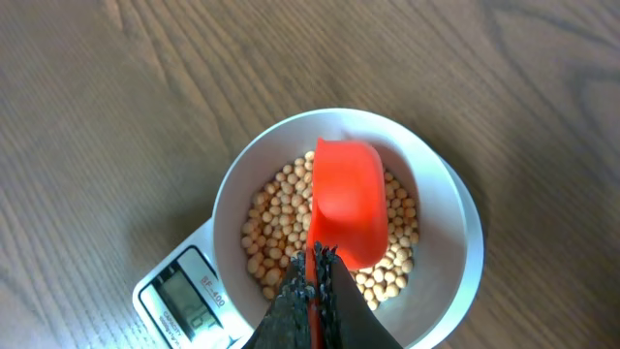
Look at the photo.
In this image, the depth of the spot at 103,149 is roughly 25.6 cm.
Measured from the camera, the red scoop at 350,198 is 12.2 cm away.
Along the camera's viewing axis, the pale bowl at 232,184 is 16.1 cm out.
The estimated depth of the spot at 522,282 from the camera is 21.3 cm.
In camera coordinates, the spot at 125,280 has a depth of 23.2 cm.
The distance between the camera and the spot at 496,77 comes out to 24.6 cm.
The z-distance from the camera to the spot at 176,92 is 26.3 cm.
